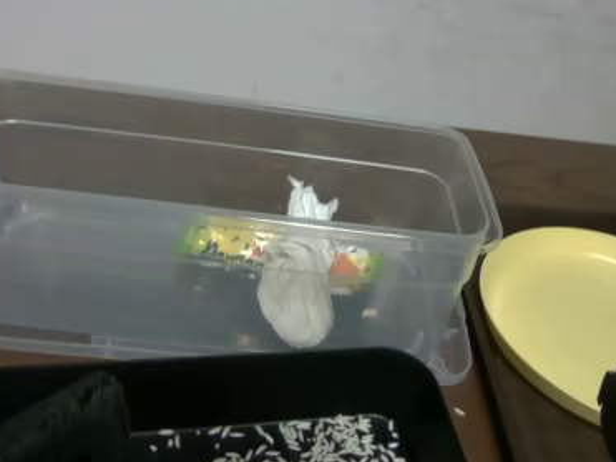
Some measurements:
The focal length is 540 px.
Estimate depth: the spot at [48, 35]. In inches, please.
I'd estimate 22.9 in.
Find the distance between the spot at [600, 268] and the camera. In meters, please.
Its depth is about 0.393 m.
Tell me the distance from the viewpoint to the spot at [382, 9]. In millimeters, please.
Approximately 543 mm.
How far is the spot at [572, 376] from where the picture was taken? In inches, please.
Somewhere near 12.1 in.
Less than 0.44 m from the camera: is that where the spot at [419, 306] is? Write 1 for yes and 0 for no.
1
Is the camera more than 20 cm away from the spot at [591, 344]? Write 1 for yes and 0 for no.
1
